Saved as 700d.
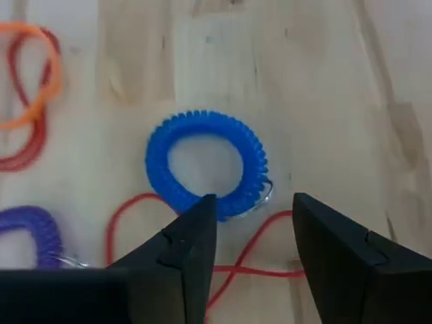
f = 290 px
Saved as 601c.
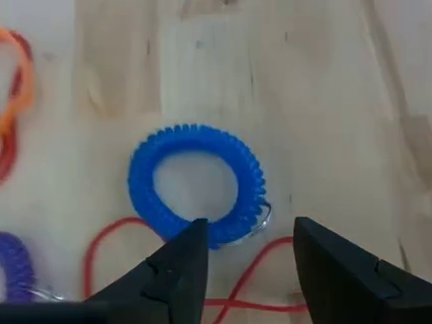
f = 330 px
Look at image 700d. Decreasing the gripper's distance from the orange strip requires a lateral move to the left.
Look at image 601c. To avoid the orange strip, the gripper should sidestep right.
